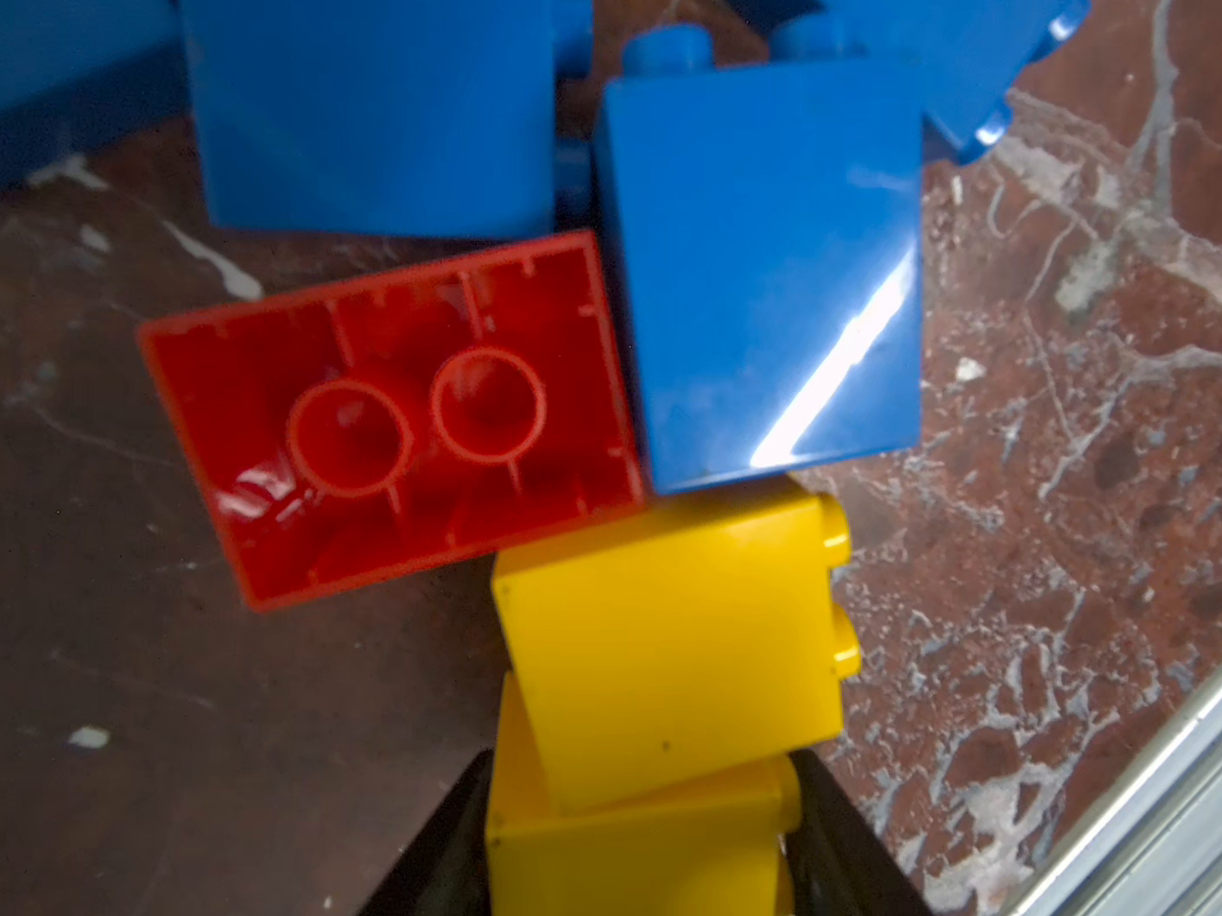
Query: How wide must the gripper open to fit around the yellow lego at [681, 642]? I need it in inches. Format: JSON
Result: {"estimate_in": 1.5}
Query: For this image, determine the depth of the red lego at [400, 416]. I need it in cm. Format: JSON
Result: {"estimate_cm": 6.6}
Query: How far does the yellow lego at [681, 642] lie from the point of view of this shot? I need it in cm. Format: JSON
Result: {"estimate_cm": 7.0}
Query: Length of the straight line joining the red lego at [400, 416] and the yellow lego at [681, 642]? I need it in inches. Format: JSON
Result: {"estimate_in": 1.6}
